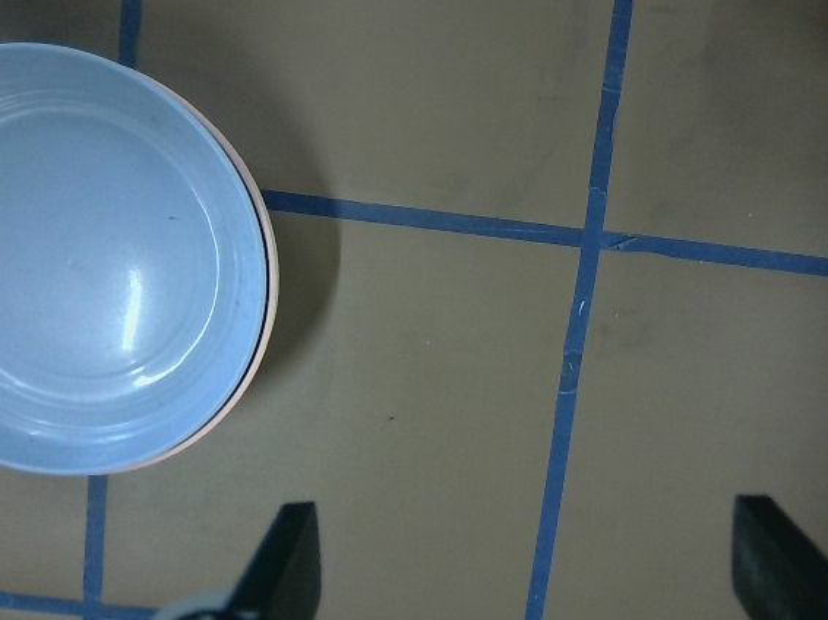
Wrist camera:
<question>Along the viewing direction, how far away is the blue plate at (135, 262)? (Unit: centimeters) Tell me briefly.</question>
<answer>Looks like 34.4 centimeters.</answer>
<question>For a straight-on approach to the blue plate, what lateral and vertical repositioning does the gripper need first? (Unit: centimeters) Tell me briefly.</question>
<answer>Jog 18.4 centimeters to the left and 4.4 centimeters up.</answer>
